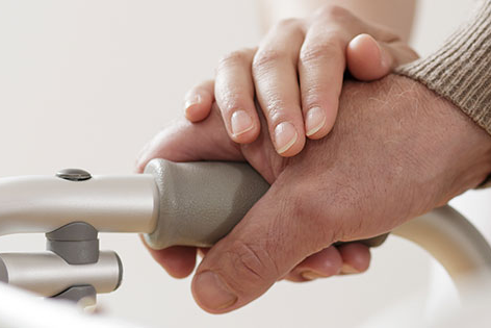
Depth of the spot at pixel 227,85 from the viewer?
A. 34.1 centimetres B. 72.0 centimetres
Answer: B. 72.0 centimetres
Nearer to camera: the spot at pixel 83,215, or the spot at pixel 472,75?
A. the spot at pixel 472,75 B. the spot at pixel 83,215
Answer: B. the spot at pixel 83,215
Determine the distance from the walker handle grip at 205,202 to the spot at pixel 220,181. (in centimeters)
Answer: 1.8 centimetres.
For this image, determine the depth of the spot at pixel 220,181.
A. 68.7 centimetres B. 205.3 centimetres C. 39.8 centimetres D. 118.8 centimetres
Answer: A. 68.7 centimetres
Less than 100 centimetres between the lens and the walker handle grip at 205,202?
A. No B. Yes
Answer: B. Yes
Next, the distance between the spot at pixel 472,75 and the spot at pixel 227,85.
A. 2.2 centimetres B. 7.3 centimetres C. 13.3 centimetres D. 4.0 centimetres
Answer: C. 13.3 centimetres
